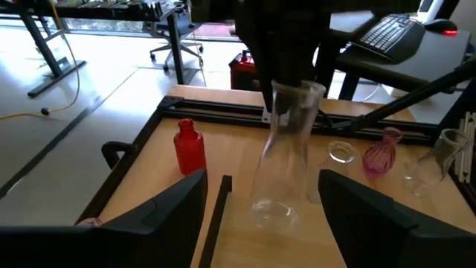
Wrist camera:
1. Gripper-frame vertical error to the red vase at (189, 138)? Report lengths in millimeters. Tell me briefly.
Go 110 millimeters down.
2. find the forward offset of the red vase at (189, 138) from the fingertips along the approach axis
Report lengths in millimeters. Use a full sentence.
The along-axis distance from the fingertips to the red vase at (189, 138) works out to 350 millimeters.
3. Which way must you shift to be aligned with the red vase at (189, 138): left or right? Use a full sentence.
Relative to my fingers, the red vase at (189, 138) is on my left.
